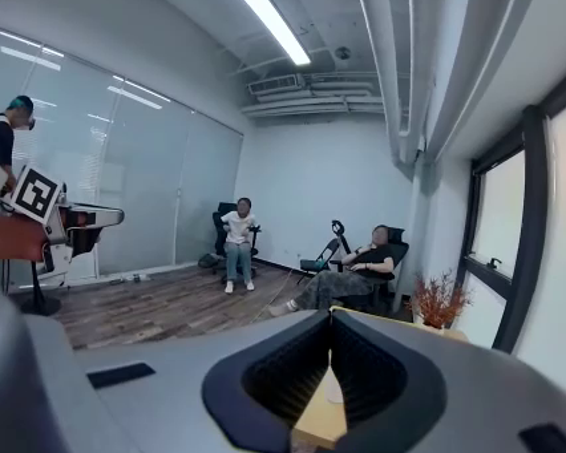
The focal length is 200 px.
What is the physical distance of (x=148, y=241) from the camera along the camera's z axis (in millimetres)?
2670

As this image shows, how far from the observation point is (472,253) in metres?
1.18

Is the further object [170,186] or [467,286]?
[170,186]

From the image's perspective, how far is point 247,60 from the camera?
276.6 cm

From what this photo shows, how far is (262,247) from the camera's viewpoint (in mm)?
3765

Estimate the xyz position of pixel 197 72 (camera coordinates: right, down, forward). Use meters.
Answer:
(-1.408, -2.247, 2.574)

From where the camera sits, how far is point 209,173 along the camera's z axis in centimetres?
330.0

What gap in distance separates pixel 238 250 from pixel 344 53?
8.860 feet

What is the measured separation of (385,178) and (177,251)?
10.857 ft

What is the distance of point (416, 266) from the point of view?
2285 mm

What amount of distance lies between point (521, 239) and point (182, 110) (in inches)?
147.36

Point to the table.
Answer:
(311, 409)

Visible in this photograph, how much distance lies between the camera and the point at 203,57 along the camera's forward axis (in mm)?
2542

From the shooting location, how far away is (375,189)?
105.00 inches

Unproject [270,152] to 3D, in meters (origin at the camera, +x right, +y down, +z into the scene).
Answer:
(-0.261, -1.334, 3.557)

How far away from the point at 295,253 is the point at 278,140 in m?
2.02

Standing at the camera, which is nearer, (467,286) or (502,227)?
(502,227)

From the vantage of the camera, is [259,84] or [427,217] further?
[259,84]
